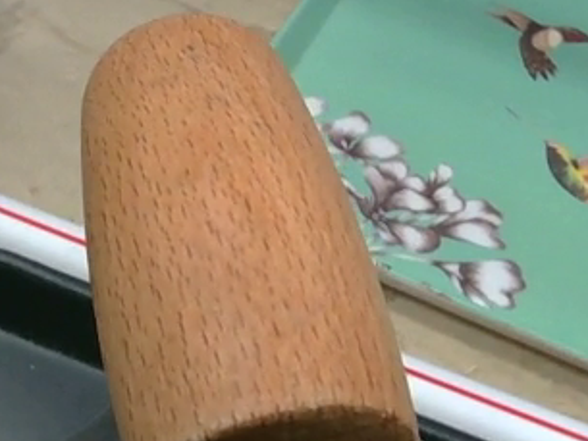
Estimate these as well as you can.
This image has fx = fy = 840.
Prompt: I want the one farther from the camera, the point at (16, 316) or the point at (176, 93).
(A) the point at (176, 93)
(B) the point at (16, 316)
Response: (B)

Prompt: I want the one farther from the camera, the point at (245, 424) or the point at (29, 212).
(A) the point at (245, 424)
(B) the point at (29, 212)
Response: (B)

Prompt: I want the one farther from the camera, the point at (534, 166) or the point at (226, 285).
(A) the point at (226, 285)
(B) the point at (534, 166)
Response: (B)

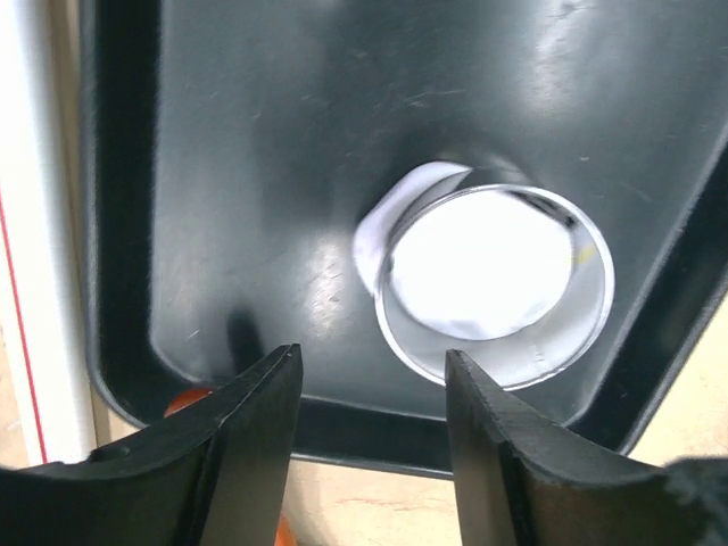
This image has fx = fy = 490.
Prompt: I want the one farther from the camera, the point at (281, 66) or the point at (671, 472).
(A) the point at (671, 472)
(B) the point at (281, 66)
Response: (B)

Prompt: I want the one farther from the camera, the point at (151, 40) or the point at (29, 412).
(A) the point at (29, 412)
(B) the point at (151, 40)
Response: (A)

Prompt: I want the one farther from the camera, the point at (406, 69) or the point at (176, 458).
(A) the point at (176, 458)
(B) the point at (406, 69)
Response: (B)

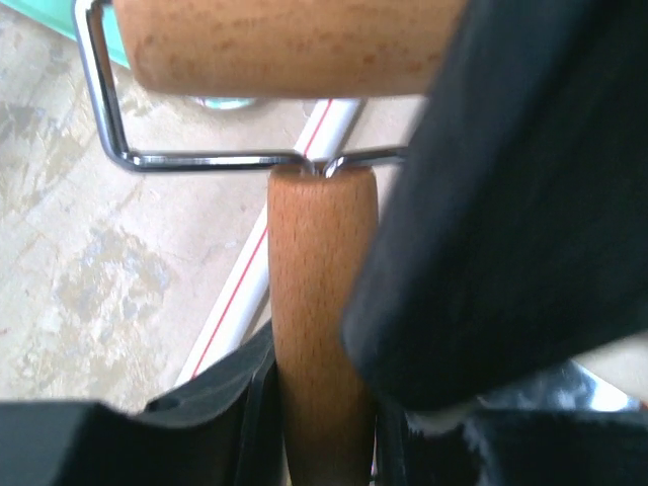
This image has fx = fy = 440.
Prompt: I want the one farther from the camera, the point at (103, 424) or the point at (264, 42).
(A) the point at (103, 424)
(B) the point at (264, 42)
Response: (B)

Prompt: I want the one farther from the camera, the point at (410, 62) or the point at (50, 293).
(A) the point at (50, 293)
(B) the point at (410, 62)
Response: (A)

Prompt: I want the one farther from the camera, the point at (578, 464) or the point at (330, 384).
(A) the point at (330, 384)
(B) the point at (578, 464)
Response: (A)

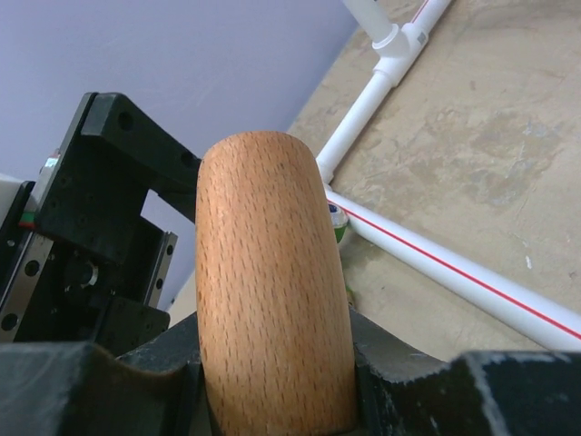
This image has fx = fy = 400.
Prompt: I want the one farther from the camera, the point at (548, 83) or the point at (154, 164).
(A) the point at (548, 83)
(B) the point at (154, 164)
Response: (A)

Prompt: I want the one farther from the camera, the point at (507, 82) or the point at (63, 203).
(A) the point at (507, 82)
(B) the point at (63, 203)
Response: (A)

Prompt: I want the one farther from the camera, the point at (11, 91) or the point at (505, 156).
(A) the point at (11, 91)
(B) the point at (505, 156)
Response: (A)

